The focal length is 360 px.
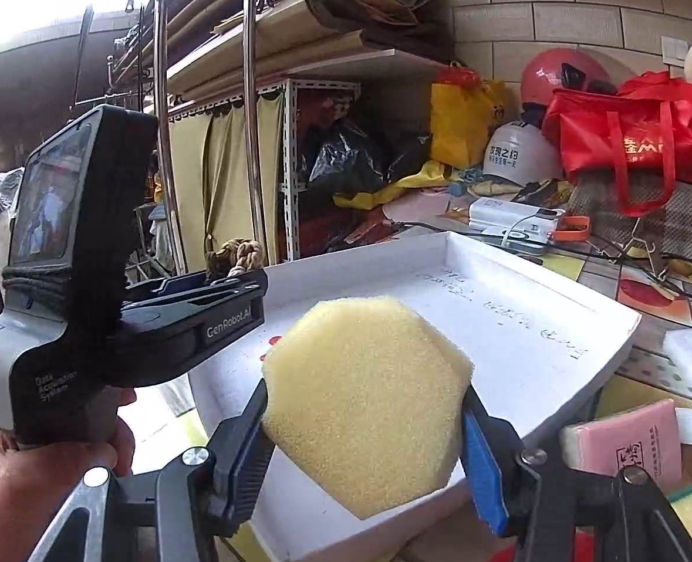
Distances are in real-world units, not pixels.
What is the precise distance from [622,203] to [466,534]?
0.66 meters

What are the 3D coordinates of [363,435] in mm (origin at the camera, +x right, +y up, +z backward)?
(4, -42, -93)

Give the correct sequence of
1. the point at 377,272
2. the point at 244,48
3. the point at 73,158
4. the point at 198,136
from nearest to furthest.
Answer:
the point at 73,158, the point at 377,272, the point at 244,48, the point at 198,136

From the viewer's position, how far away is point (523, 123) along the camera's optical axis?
2.414 feet

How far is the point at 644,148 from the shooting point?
453 millimetres

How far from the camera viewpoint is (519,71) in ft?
2.80

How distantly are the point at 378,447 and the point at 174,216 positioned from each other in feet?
2.52

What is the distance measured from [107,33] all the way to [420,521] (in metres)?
3.65

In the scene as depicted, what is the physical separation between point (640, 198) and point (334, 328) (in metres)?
0.69

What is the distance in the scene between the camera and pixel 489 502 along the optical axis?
66mm

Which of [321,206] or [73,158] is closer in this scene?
[73,158]

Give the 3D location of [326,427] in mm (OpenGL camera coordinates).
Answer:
(-6, -40, -94)

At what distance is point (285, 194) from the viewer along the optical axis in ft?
3.40

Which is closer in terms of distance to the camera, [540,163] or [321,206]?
[540,163]

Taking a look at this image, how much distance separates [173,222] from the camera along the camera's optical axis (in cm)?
72.9

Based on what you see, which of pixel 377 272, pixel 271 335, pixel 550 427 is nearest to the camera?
pixel 550 427

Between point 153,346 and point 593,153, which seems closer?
point 153,346

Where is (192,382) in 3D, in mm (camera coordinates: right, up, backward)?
(-88, -57, -187)

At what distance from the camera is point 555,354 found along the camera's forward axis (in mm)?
247

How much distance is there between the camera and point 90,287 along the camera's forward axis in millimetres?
93

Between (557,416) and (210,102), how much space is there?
57.27 inches

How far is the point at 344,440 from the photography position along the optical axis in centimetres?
9.3

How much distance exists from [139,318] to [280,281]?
214mm
